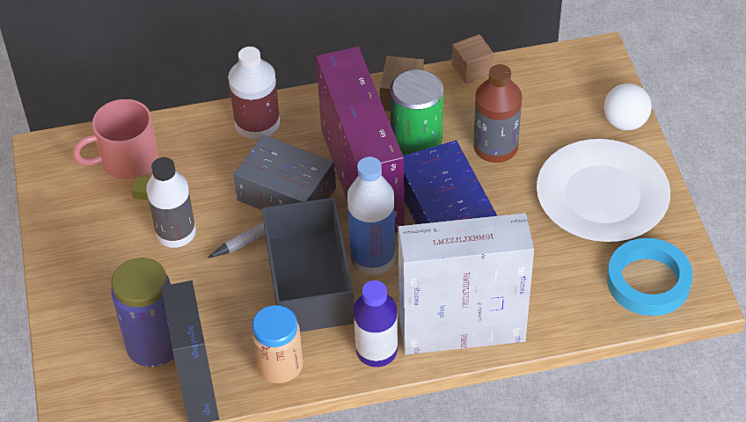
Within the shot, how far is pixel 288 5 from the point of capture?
2.593 meters

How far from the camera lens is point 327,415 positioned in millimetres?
2805

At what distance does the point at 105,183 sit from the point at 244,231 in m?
0.220

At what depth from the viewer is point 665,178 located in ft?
7.151

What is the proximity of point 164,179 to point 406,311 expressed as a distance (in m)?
0.369

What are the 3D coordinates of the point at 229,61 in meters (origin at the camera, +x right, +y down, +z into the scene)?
(-0.243, -0.252, 2.664)

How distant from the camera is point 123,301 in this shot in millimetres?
1917

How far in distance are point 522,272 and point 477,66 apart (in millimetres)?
481

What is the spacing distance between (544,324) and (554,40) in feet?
2.871

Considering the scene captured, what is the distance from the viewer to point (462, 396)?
2.823 m

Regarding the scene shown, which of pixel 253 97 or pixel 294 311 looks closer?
pixel 294 311

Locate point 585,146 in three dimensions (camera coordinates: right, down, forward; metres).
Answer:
(0.300, -0.091, 2.222)

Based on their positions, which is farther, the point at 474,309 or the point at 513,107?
the point at 513,107

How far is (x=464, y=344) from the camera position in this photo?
6.633 ft

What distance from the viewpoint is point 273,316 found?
1949mm

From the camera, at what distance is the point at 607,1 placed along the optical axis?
11.298ft

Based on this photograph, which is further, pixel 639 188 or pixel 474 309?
pixel 639 188

